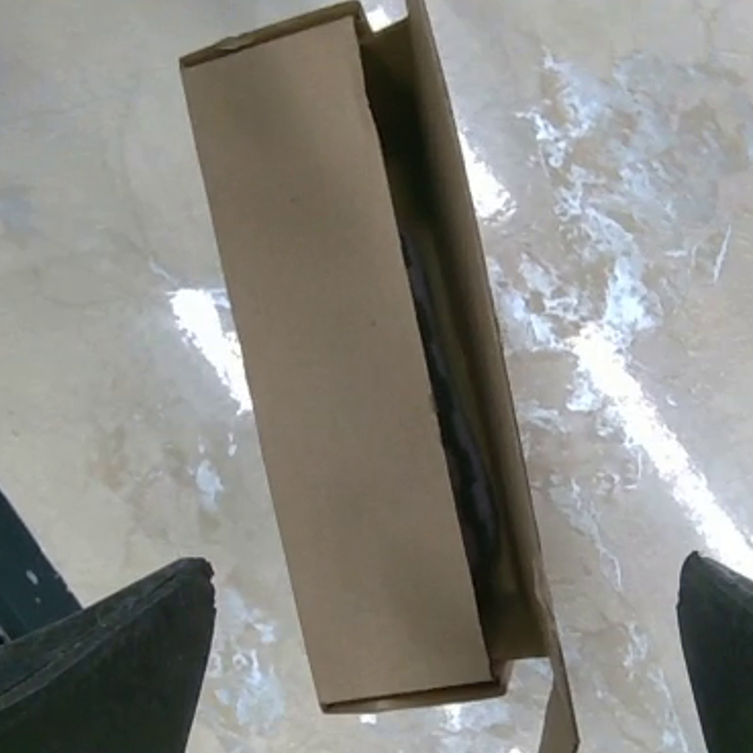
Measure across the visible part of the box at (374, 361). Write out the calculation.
True span ≈ 18.2 cm
Opposite edges: (300, 17), (448, 703)
Apparent span = √((448 - 300)² + (703 - 17)²) = 702 px
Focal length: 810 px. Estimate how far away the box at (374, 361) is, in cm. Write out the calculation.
Distance = focal length · true span / apparent span = 810 · 18.2 / 702 = 21.0 cm
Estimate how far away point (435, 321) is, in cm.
21.7
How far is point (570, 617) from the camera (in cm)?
30.0
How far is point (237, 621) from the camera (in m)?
0.312
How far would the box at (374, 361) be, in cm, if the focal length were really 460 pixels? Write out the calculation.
Distance = focal length · true span / apparent span = 460 · 18.2 / 702 = 11.9 cm
